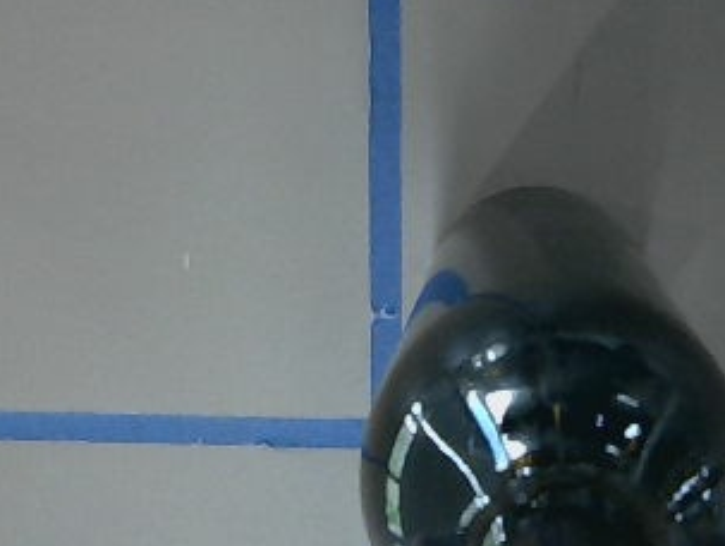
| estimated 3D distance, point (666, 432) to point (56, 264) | 23.6 centimetres. |
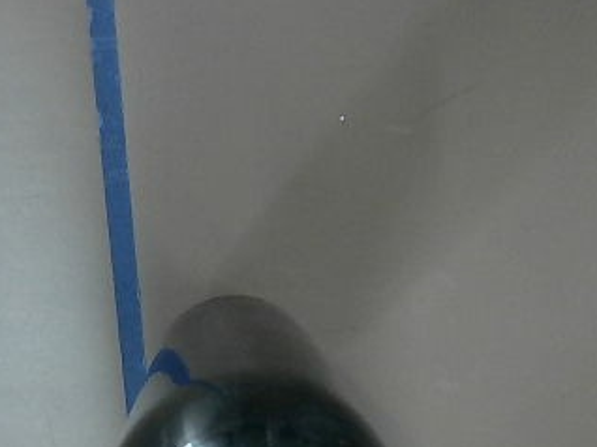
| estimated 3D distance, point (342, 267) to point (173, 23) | 11.5 centimetres. |
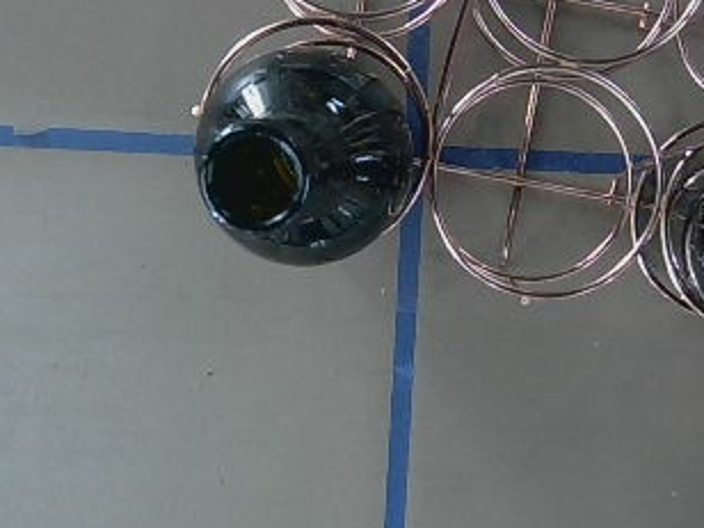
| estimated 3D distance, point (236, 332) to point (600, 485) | 19.0 centimetres. |
